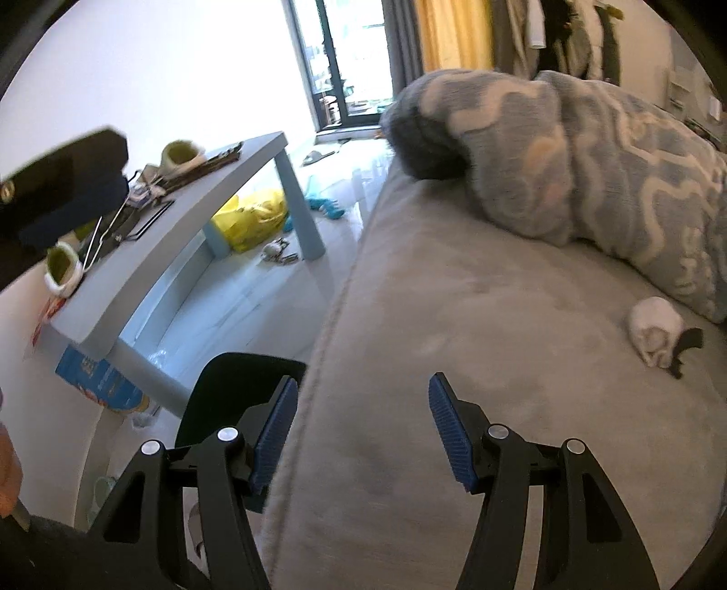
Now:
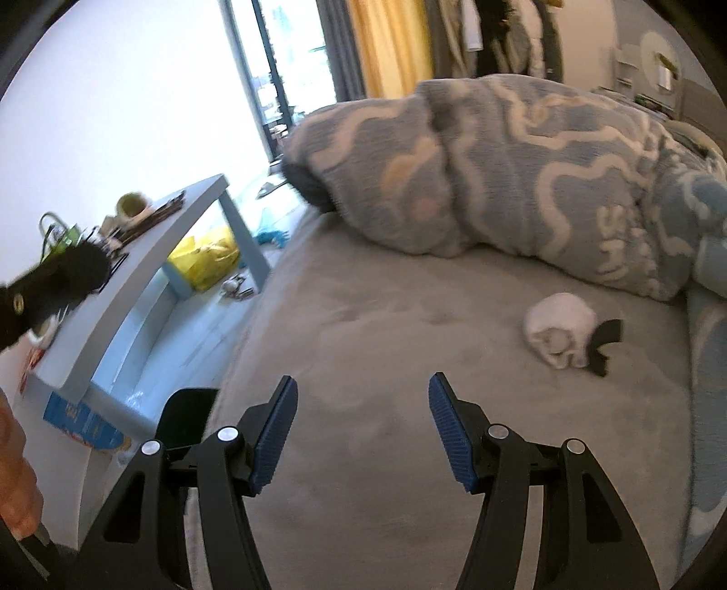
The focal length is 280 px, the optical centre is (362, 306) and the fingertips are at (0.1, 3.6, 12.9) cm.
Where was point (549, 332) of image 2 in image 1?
[651, 331]
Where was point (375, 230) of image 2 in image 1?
[498, 204]
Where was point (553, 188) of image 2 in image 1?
[653, 200]
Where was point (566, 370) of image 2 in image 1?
[654, 368]
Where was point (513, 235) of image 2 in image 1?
[620, 236]
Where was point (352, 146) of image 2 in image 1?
[500, 114]
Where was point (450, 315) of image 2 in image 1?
[568, 302]
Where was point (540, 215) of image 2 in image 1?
[644, 222]
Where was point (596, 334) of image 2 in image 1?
[681, 339]
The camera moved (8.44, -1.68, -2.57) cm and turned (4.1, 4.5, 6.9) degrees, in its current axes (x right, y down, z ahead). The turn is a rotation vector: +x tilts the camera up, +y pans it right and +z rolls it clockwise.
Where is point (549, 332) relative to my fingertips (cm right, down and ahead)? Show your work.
In image 1: (651, 331)
Lens distortion: too large to triangulate
Depth ≈ 17.0 cm
Right of the camera ≈ 13.6 cm
Down from the camera ≈ 1.9 cm
From the fingertips = (right, down, depth) - fingertips = (13.6, 1.9, 17.0) - (0.1, 3.6, 12.9) = (13.5, -1.7, 4.1) cm
Between the fingers? no
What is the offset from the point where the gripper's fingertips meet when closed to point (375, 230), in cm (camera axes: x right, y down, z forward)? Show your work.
In image 1: (498, 204)
Lens distortion: too large to triangulate
Depth ≈ 26.3 cm
Right of the camera ≈ 1.2 cm
Down from the camera ≈ -7.3 cm
From the fingertips = (right, down, depth) - fingertips = (1.2, -7.3, 26.3) - (0.1, 3.6, 12.9) = (1.1, -10.9, 13.4) cm
Between the fingers? no
